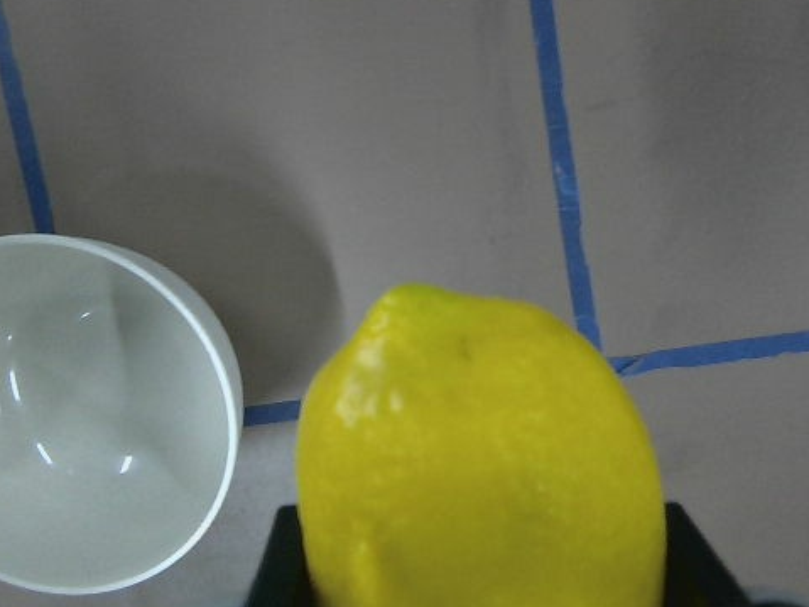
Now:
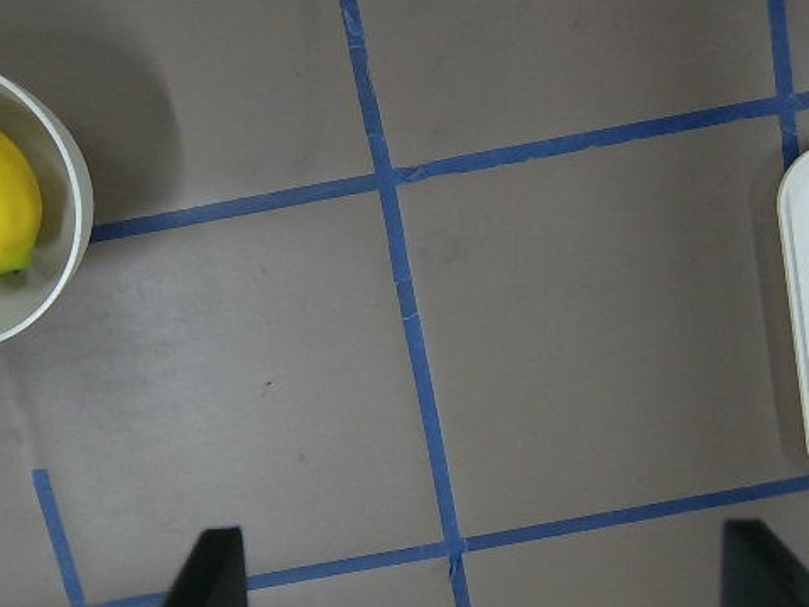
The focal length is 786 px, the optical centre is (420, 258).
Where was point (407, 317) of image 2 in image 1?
hidden
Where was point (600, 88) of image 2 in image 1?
out of view
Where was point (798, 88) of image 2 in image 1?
out of view
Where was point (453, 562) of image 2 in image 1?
out of view
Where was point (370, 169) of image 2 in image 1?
hidden
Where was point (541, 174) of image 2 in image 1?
[796, 373]
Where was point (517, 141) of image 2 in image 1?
[768, 330]
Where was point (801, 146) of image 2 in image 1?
out of view
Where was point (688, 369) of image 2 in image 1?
out of view
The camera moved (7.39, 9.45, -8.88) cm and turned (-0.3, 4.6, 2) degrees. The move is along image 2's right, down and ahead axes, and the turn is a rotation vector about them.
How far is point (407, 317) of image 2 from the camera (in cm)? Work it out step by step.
In image 1: hidden, so can't triangulate
Estimated depth: about 47.7 cm
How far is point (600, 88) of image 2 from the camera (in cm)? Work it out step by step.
In image 1: out of view, so can't triangulate
Estimated depth: about 45.3 cm
